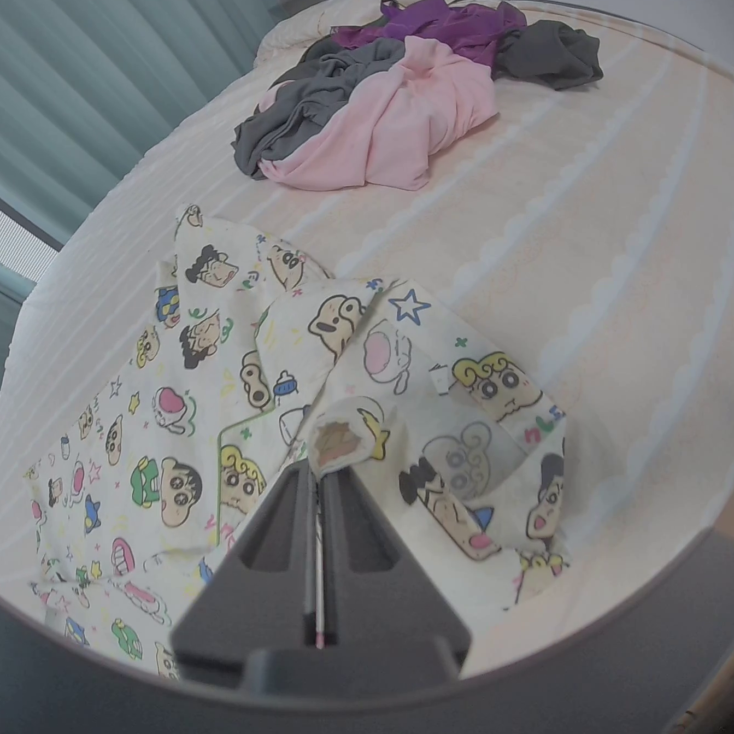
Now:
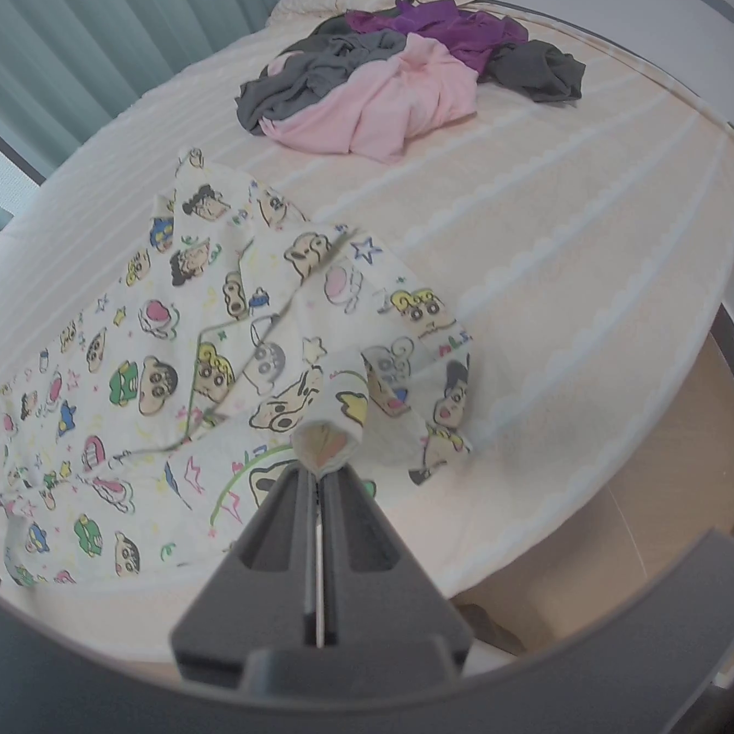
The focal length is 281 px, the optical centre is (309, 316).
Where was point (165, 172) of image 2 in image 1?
[168, 234]
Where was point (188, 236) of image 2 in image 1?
[195, 308]
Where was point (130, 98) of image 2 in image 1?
[133, 158]
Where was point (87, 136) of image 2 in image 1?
[97, 200]
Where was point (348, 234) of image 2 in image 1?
[384, 290]
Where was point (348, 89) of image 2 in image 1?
[351, 111]
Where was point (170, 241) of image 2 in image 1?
[178, 314]
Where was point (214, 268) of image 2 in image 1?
[228, 346]
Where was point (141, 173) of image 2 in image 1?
[147, 236]
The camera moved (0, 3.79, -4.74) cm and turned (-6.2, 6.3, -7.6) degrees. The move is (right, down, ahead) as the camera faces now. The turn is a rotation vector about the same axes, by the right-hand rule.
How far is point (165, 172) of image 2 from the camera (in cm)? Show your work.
In image 1: (168, 234)
Lens distortion: too large to triangulate
Depth: about 41.8 cm
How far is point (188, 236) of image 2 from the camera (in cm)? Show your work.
In image 1: (195, 308)
Lens distortion: too large to triangulate
Depth: about 29.6 cm
